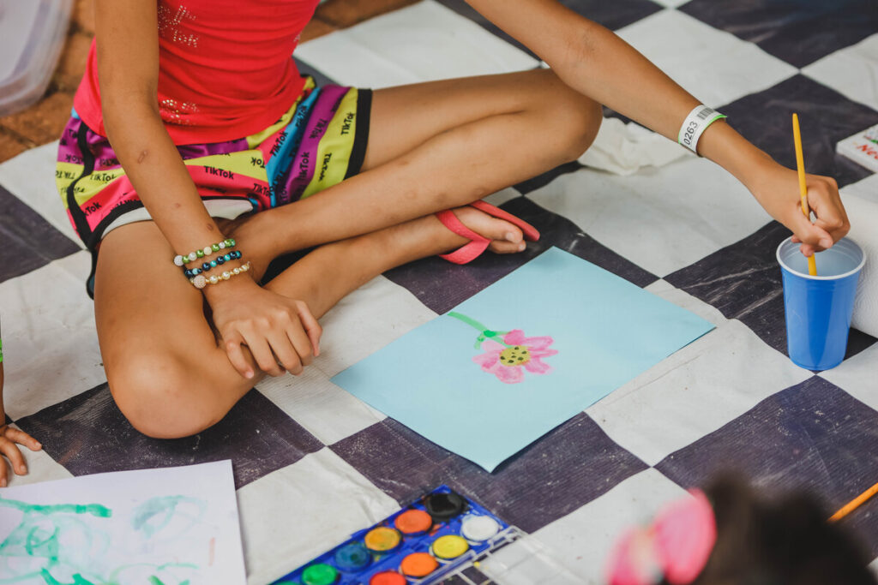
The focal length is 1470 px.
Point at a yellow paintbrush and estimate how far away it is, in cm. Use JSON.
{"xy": [803, 186], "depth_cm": 142.4}
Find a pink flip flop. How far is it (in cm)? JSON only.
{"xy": [478, 239], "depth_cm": 168.4}
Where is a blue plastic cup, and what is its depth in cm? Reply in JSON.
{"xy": [819, 301], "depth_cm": 145.6}
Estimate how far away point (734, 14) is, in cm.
216.5
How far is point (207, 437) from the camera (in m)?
1.50
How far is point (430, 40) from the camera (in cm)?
217.0
